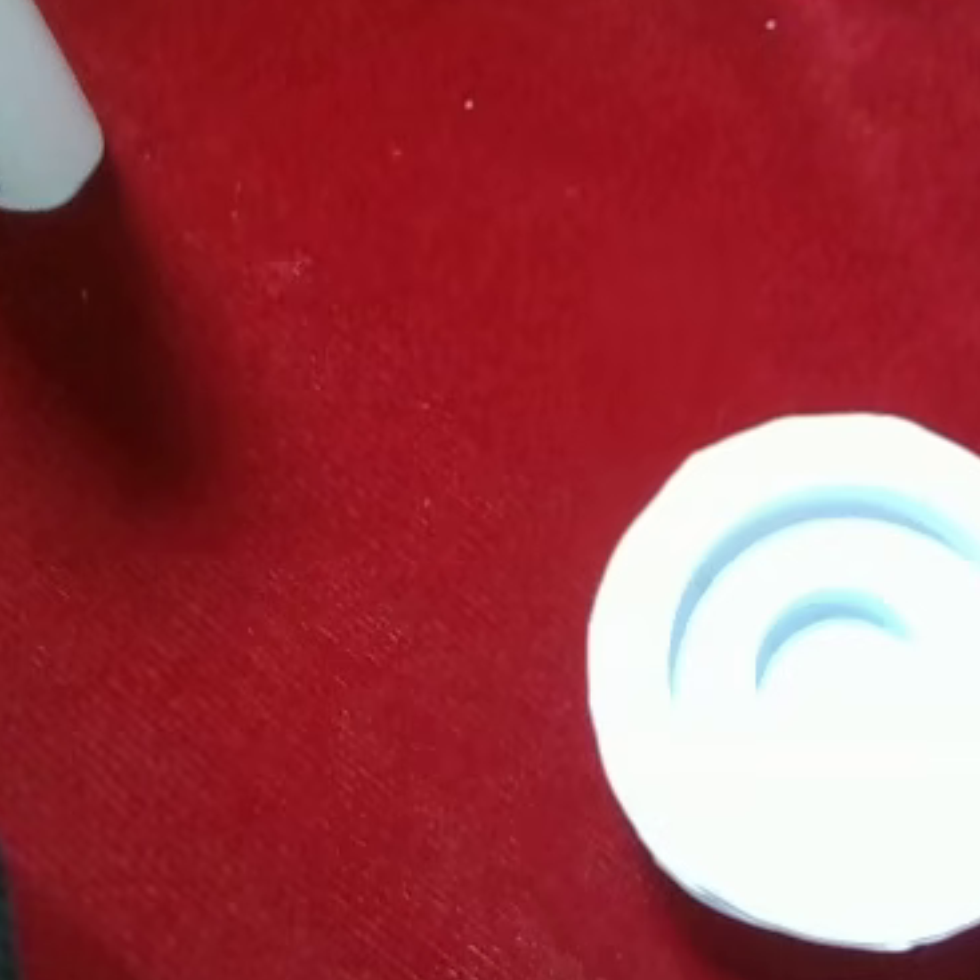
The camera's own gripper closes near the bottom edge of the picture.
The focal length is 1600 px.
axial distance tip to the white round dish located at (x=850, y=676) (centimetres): 19.6
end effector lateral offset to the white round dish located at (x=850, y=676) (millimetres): right: 52
